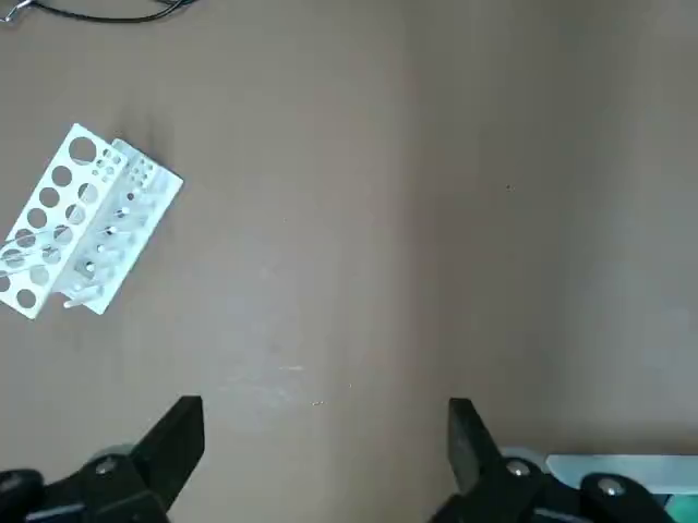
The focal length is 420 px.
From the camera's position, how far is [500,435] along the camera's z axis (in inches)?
23.71

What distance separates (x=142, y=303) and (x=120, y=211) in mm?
126

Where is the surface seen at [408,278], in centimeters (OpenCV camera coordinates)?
(7.8, 1.5, 57.4)

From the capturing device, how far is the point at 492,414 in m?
0.599

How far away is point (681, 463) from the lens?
59.3cm

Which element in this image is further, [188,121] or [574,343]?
[574,343]

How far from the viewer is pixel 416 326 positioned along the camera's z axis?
582 mm

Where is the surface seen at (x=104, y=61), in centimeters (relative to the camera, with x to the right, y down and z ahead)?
(-31.8, -26.6, 54.0)

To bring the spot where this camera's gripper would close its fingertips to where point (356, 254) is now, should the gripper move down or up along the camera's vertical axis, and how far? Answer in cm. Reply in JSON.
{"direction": "up", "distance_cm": 6.8}

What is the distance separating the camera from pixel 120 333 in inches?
22.97

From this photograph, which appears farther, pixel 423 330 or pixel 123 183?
pixel 423 330

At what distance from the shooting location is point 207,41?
53.7cm

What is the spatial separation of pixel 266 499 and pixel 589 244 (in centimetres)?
58.1

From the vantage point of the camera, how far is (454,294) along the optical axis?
1.893 feet

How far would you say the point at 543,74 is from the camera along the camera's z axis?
1.776 ft

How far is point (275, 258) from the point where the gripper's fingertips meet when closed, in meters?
0.430

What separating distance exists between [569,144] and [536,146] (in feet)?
0.147

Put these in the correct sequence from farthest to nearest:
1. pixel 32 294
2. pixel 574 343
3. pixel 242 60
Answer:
1. pixel 574 343
2. pixel 242 60
3. pixel 32 294

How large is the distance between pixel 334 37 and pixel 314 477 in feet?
1.981

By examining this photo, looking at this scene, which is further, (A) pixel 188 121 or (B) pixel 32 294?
(A) pixel 188 121

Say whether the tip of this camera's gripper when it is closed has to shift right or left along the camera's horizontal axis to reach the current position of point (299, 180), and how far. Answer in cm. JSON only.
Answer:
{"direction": "left", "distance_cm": 6.0}

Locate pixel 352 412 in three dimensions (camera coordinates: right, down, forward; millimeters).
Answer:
(3, 205, 598)

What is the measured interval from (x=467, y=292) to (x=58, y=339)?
57.0 centimetres

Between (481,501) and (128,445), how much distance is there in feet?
2.169

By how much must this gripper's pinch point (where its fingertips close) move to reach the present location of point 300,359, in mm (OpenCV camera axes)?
(-62, 77, 432)

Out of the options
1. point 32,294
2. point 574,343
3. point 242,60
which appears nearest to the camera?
point 32,294

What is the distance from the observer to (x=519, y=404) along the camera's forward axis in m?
0.597
